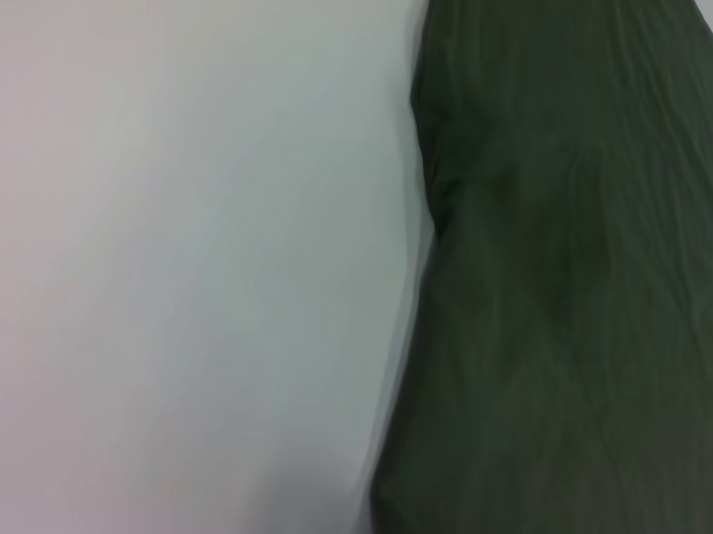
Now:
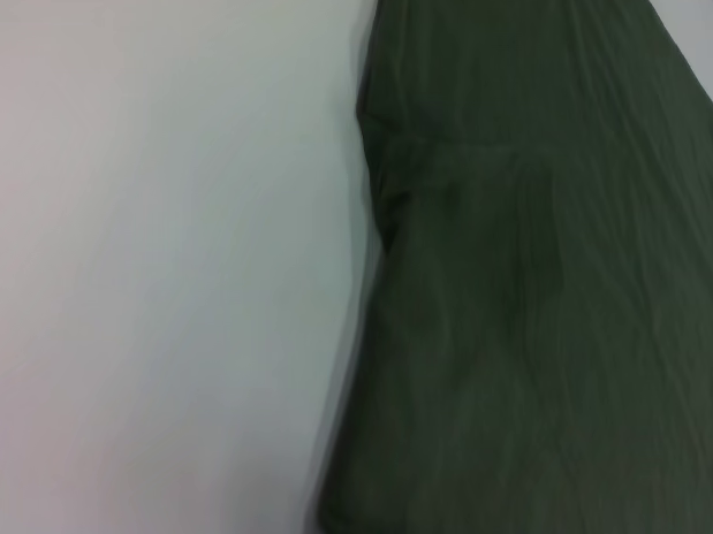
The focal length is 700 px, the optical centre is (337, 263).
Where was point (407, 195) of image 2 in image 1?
[459, 183]
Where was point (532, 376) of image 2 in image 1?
[577, 365]
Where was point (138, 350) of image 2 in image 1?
[215, 325]
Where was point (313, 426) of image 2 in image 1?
[373, 405]
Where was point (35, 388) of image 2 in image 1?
[124, 358]
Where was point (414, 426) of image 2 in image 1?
[466, 409]
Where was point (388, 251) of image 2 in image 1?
[441, 238]
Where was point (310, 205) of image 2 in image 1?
[368, 191]
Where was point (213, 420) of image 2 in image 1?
[282, 395]
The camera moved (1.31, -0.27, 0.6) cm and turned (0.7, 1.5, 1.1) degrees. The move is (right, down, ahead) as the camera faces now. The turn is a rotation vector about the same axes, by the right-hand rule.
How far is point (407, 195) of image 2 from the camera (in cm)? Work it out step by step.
In image 1: (459, 183)
Lens distortion: small
Without the rotation = (459, 183) rotated by (-0.7, -1.5, -1.1) degrees = (439, 190)
Disparity in x = 439 - 407 = 32 px
Pixels from centre = 439 - 337 = 102 px
Depth = (focal length * move right - pixels from centre * move ahead) / disparity = (700 * 1.31 - 102 * 0.6) / 32 = (917 - 61.2) / 32 = 855.8 / 32 = 26.7 cm
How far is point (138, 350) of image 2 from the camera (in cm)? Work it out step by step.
In image 1: (215, 325)
Lens distortion: small
Without the rotation = (215, 325) rotated by (-0.7, -1.5, -1.1) degrees = (197, 336)
Disparity in x = 197 - 138 = 59 px
Pixels from centre = 197 - 337 = -140 px
Depth = (focal length * move right - pixels from centre * move ahead) / disparity = (700 * 1.31 - (-140) * 0.6) / 59 = (917 - (-84)) / 59 = 1001 / 59 = 17.0 cm
